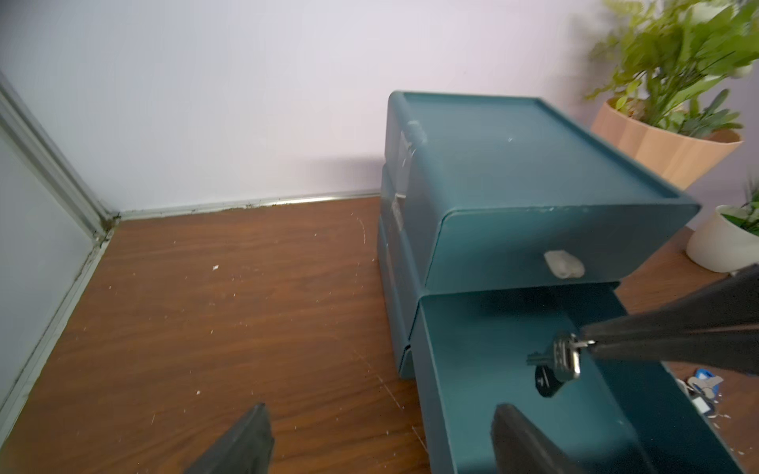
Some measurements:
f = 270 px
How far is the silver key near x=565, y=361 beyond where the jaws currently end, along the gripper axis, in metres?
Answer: 0.04 metres
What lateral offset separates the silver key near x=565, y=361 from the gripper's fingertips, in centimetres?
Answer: Right: 10 centimetres
